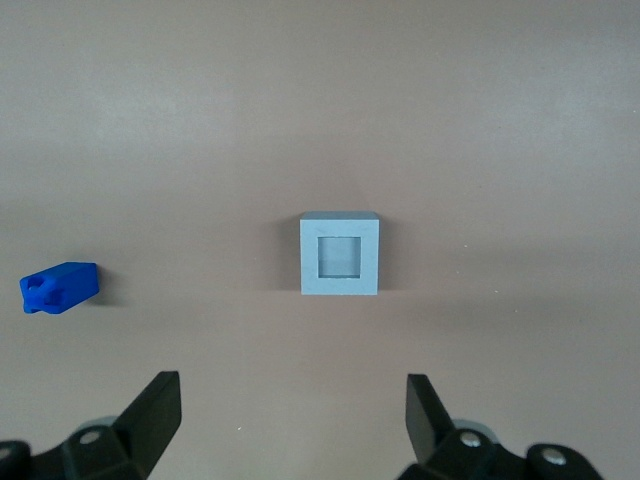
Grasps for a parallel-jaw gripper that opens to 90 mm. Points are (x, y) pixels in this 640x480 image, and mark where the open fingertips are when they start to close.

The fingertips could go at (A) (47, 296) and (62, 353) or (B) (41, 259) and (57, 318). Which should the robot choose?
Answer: B

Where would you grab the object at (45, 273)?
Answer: [[50, 261], [60, 318]]

